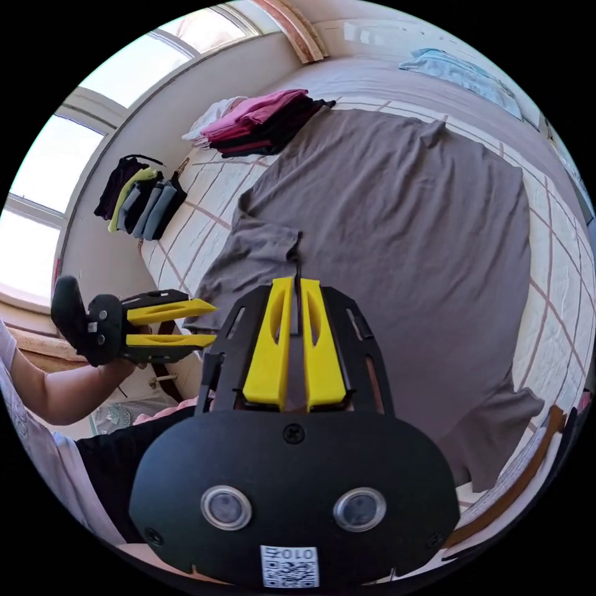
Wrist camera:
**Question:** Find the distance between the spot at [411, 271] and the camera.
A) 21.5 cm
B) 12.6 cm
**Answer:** A)

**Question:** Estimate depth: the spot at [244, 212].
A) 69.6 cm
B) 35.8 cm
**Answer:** B)

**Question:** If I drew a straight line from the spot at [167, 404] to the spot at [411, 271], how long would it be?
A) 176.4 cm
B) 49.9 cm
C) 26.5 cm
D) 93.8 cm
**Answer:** A)

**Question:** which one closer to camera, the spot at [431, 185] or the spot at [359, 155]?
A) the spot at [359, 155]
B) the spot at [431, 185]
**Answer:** B)

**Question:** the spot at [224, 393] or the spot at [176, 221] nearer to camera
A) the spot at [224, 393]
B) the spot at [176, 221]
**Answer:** A)

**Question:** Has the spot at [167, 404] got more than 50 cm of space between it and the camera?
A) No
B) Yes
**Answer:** B)

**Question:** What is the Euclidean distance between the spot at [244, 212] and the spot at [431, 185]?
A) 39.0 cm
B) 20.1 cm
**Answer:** A)

